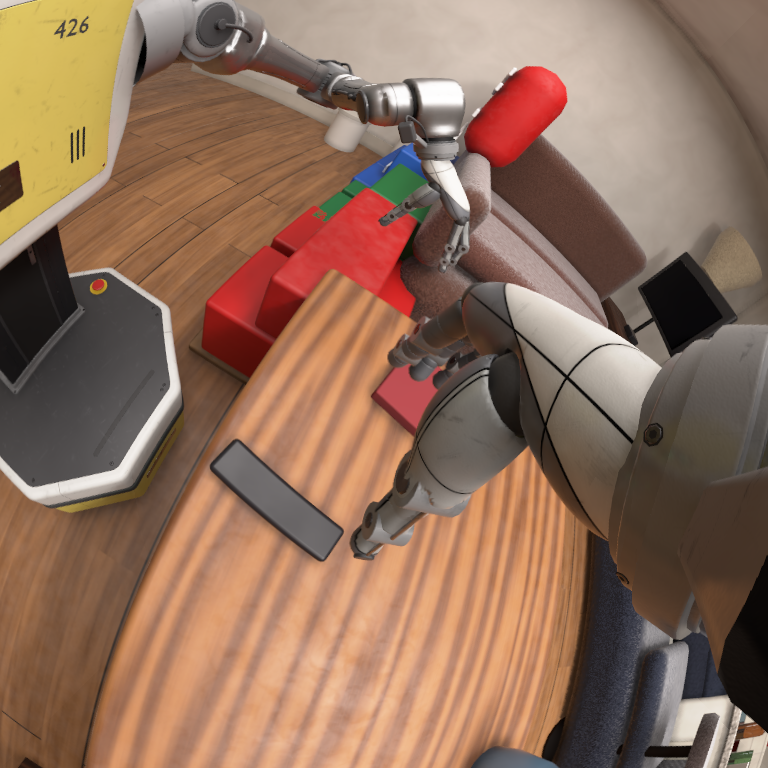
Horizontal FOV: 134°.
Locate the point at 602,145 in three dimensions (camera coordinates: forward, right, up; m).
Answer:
(1.649, 1.680, 1.834)

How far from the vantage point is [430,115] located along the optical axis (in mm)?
323

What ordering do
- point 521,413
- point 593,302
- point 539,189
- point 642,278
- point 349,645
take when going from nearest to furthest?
point 521,413
point 349,645
point 539,189
point 593,302
point 642,278

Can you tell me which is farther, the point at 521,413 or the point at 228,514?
the point at 228,514

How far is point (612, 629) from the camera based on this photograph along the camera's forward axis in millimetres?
955

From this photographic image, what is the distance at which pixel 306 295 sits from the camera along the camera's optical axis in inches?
24.70

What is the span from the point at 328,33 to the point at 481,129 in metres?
1.887

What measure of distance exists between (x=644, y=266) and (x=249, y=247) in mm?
2283

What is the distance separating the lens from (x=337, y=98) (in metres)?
0.422

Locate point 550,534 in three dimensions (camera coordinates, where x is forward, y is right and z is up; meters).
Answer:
(0.652, 0.394, -0.356)

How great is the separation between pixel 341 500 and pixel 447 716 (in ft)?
1.449

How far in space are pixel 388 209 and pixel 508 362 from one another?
1045mm

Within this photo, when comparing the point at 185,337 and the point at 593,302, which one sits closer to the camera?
the point at 185,337

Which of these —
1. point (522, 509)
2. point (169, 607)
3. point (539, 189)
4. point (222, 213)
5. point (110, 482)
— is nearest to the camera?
point (169, 607)

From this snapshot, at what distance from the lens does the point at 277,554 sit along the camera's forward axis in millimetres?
376

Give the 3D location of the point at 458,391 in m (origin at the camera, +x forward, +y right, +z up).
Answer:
(0.089, 0.021, -0.002)

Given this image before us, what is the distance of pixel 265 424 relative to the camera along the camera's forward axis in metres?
0.451

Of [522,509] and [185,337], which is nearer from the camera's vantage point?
[522,509]

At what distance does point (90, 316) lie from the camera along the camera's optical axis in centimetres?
51.3

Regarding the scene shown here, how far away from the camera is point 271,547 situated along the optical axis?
1.235 feet

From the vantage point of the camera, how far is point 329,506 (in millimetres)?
445

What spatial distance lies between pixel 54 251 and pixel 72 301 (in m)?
0.153

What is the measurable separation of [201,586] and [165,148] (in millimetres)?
1976
